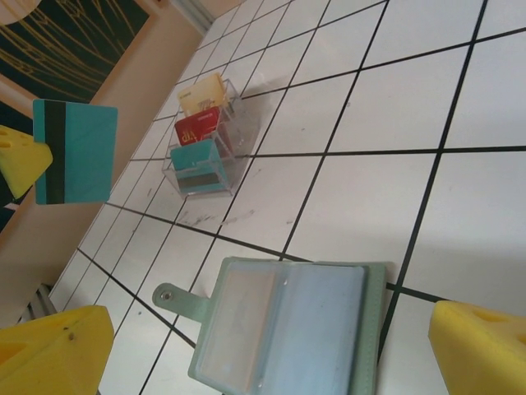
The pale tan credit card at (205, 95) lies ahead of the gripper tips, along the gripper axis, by 33.8 centimeters.
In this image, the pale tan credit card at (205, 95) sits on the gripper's left.
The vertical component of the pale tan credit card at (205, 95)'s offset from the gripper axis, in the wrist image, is 1.2 centimeters up.
